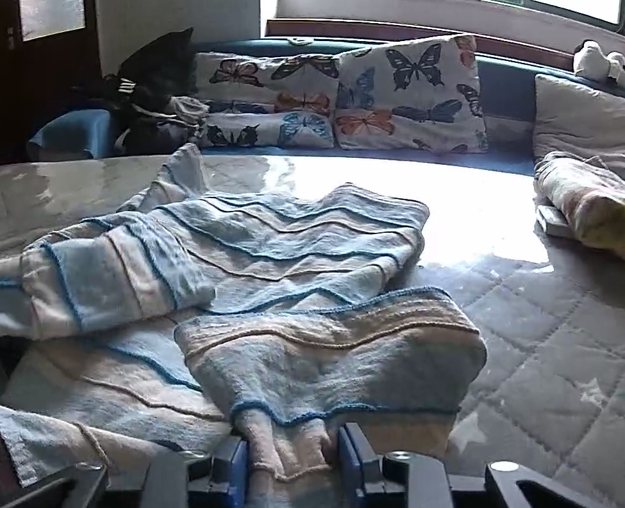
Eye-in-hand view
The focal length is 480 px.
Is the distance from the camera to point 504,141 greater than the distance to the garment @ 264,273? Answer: yes
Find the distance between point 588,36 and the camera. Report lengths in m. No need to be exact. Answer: Close to 2.29 m.
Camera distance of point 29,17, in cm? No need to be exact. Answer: Maybe 223 cm.
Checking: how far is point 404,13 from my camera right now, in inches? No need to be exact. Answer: 94 in.
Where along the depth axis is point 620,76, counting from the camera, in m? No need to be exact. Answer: Point 620,76 sits about 1.76 m away.
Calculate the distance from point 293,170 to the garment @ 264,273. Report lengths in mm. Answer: Just about 240 mm.
